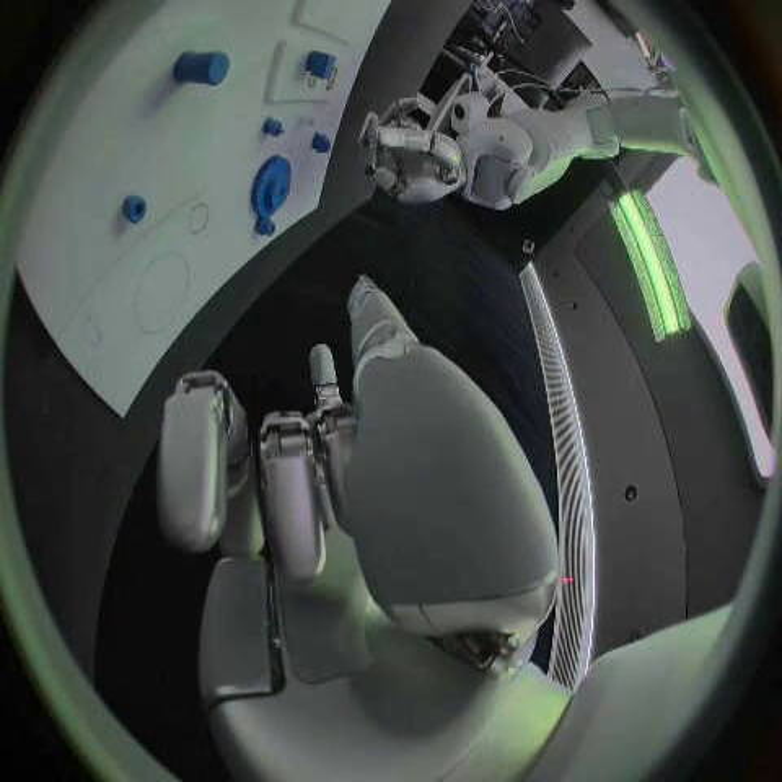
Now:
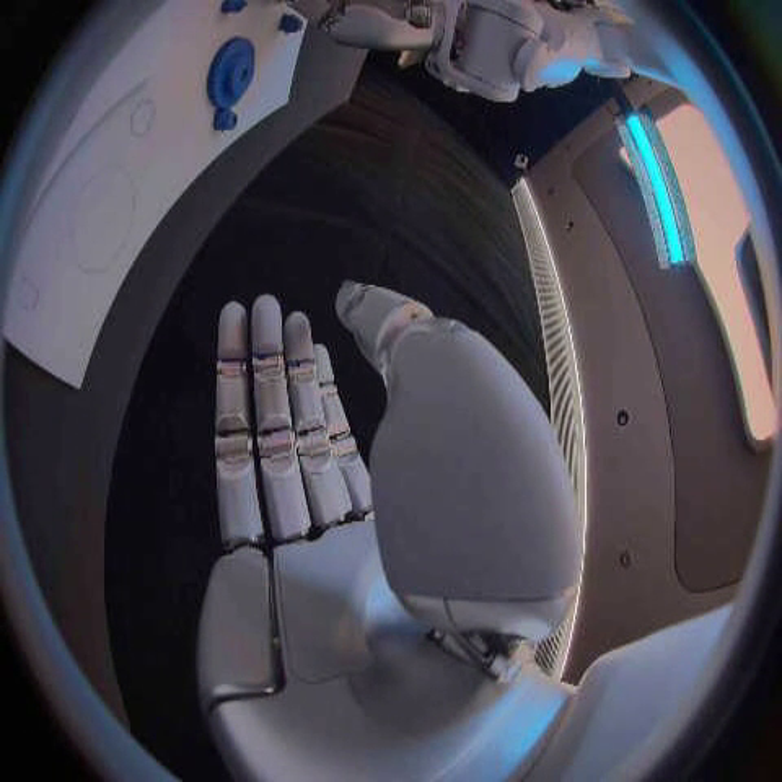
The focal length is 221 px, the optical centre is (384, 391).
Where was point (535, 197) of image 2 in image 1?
[541, 280]
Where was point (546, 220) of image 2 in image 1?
[553, 302]
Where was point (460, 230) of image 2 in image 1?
[470, 319]
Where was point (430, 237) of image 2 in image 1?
[442, 326]
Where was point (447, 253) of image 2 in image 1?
[457, 341]
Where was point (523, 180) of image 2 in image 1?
[531, 264]
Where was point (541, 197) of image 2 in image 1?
[547, 280]
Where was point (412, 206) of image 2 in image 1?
[426, 296]
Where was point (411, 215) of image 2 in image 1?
[424, 305]
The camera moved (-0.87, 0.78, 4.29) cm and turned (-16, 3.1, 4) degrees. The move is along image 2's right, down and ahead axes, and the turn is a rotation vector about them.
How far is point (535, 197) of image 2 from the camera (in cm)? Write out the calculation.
Match in image 1: (541, 280)
Lens distortion: too large to triangulate
Estimated depth ≈ 155.3 cm
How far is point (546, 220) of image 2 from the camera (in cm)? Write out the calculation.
Match in image 1: (553, 302)
Lens distortion: too large to triangulate
Estimated depth ≈ 141.2 cm
